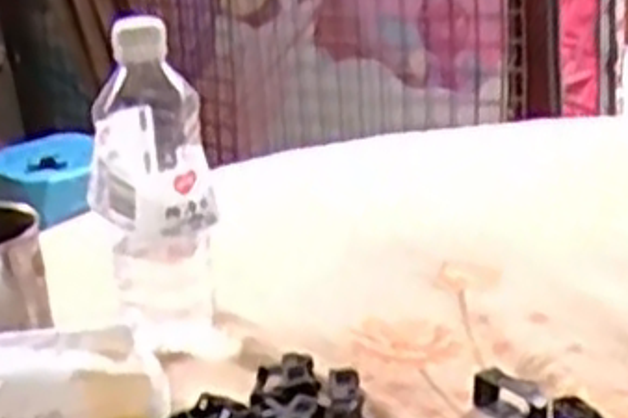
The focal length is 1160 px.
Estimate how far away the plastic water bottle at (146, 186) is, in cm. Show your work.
Edge pixels: (152, 15), (157, 351)
Actual size ~ 22.0 cm
Size in the image = sqrt((157 - 152)**2 + (351 - 15)**2) = 336 px
Distance from the camera = focal length * actual size / size in the image = 1160 * 22.0 / 336 = 76.0 cm
